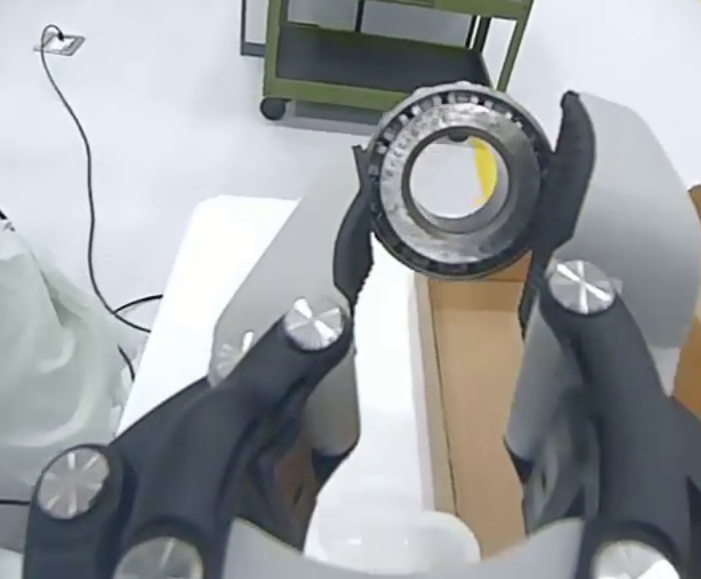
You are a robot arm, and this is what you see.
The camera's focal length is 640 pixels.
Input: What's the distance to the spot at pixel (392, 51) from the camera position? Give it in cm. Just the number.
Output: 174.0
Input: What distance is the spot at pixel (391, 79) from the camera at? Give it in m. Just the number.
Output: 1.647
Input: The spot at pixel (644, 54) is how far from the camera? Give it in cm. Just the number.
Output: 207.1
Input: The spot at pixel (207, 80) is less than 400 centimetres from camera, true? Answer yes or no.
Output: Yes
